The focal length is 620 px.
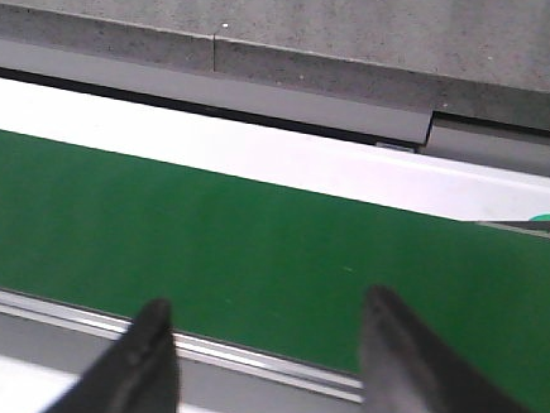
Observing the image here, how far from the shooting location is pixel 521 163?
0.62m

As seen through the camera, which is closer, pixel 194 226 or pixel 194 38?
pixel 194 226

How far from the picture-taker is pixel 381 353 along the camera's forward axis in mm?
98

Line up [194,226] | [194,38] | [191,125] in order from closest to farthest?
[194,226]
[194,38]
[191,125]

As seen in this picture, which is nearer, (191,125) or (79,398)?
(79,398)

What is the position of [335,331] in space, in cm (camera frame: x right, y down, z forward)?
(3.6, 7.3, 37.2)

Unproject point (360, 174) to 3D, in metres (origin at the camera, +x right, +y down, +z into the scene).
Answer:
(0.083, -0.031, 0.601)

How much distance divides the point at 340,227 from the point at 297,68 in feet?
0.71

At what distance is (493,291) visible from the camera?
1.326ft

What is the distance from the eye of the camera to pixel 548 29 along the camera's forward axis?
652mm

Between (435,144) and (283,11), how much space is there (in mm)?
210

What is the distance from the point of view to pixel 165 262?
15.95 inches

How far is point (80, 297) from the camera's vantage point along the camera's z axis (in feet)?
1.24

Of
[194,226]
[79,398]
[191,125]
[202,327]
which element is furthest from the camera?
[191,125]

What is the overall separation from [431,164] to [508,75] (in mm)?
110

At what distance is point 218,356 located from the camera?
367mm

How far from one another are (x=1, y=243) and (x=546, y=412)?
339 millimetres

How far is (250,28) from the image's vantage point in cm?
61.3

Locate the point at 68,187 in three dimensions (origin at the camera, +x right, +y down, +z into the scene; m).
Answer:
(-0.150, -0.014, 0.452)

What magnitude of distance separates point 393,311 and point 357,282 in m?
0.30

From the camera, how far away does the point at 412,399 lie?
8.3 centimetres

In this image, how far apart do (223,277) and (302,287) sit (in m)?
0.05

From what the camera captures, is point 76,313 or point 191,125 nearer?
point 76,313
